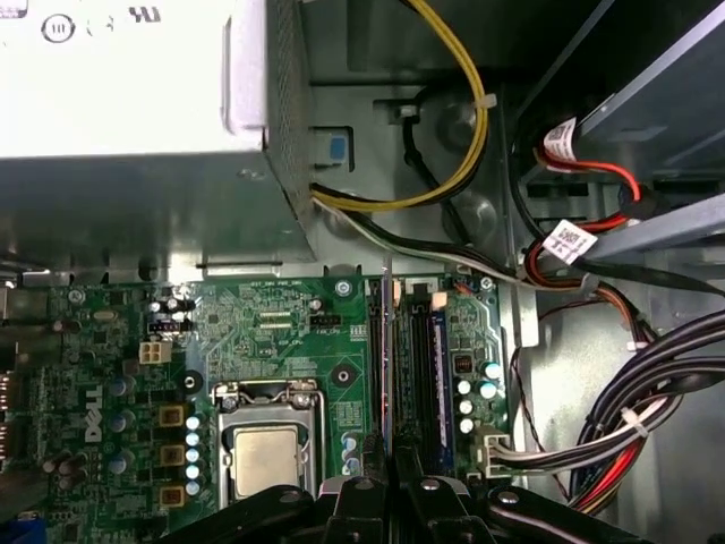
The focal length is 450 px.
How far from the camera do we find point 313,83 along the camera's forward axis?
0.250 m

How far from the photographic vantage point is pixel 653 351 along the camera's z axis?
0.570 ft

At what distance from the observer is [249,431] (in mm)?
213

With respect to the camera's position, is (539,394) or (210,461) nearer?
(210,461)

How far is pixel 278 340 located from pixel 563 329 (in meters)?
0.153

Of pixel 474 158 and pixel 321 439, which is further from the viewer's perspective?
pixel 321 439

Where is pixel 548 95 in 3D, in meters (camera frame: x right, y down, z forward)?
(0.085, -0.083, 0.202)

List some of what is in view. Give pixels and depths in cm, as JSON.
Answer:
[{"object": "processor socket", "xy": [267, 452], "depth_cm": 21.1}]

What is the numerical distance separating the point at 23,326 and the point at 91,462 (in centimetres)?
7.2

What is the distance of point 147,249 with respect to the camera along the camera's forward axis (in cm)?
18.6

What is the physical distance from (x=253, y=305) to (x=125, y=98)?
14.7 centimetres

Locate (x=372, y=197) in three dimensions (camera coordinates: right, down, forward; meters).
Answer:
(0.006, -0.044, 0.244)

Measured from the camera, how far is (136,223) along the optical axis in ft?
0.463

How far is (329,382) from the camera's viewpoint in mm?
222

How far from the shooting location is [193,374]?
22.0 cm

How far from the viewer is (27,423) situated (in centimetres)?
21.5

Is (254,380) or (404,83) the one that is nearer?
(254,380)

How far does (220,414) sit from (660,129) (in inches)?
8.89
